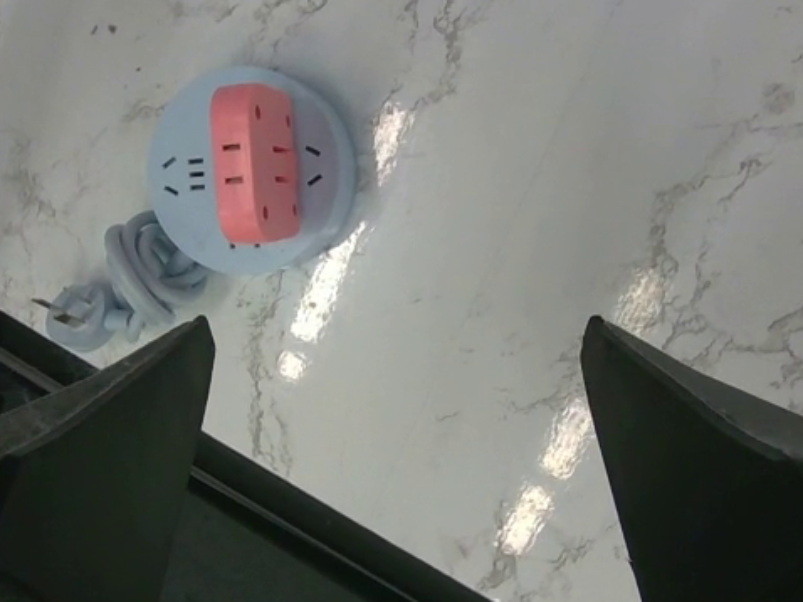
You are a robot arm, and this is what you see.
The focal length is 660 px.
Input: Does the round pale-blue socket at (x=178, y=145) measure wider than 0.2 m across? (Y/N)
Output: N
